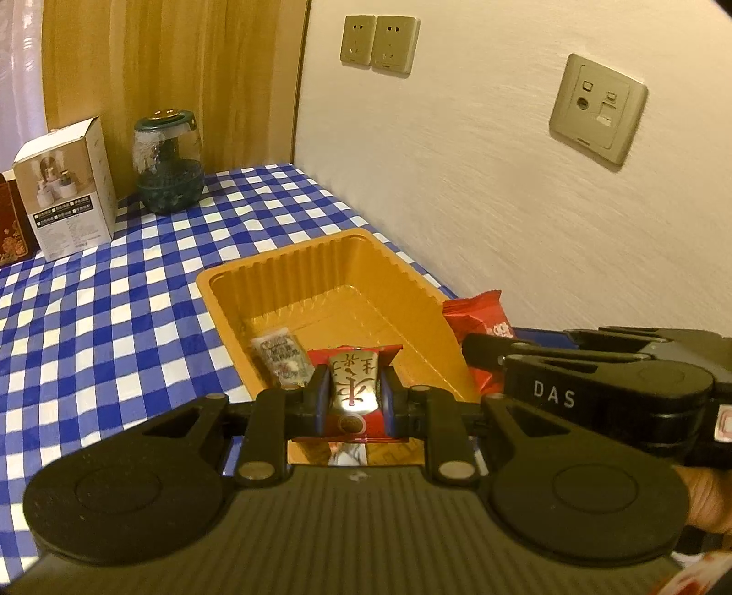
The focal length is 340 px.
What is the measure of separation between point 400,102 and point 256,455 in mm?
480

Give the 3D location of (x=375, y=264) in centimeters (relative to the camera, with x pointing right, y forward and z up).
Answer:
(1.2, 40.6, 3.9)

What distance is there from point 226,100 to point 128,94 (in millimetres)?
197

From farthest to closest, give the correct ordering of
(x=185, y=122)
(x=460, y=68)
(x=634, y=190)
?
(x=185, y=122)
(x=460, y=68)
(x=634, y=190)

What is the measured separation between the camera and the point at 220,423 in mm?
80

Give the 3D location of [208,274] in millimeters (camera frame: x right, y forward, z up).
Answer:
(-160, 323, 23)

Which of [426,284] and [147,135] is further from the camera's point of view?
[147,135]

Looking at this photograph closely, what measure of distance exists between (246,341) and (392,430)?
0.28 m

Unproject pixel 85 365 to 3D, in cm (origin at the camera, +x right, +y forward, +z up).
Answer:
(-30.7, 27.8, -7.8)

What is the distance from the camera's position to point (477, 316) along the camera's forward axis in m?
0.20

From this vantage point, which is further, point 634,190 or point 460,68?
point 460,68

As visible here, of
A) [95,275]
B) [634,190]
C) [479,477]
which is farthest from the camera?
[95,275]

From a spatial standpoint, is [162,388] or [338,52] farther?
[338,52]

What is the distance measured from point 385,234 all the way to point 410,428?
0.47 metres

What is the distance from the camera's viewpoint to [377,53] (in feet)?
1.35

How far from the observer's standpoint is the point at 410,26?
0.35 metres

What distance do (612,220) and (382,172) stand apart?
1.141ft

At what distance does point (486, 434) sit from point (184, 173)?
56.4 cm

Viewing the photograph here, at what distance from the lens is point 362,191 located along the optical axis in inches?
22.19

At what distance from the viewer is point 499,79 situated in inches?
11.74

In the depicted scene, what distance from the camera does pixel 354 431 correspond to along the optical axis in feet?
0.42

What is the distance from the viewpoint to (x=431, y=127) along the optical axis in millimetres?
401

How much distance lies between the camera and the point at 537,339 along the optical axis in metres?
0.18
